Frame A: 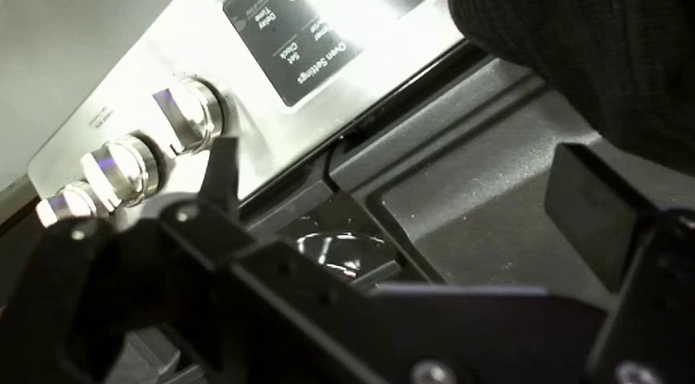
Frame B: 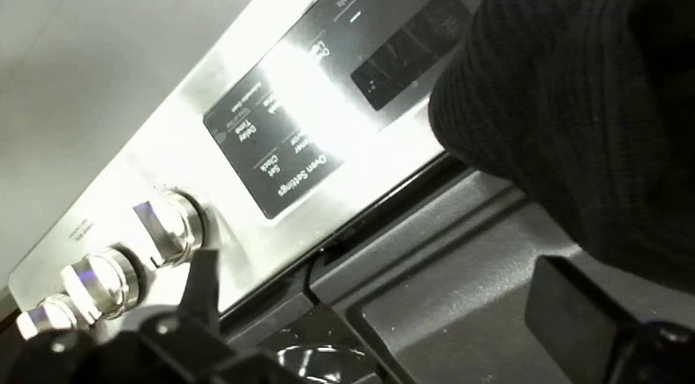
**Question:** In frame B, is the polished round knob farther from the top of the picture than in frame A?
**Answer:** yes

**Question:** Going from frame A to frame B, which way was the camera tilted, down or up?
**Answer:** up

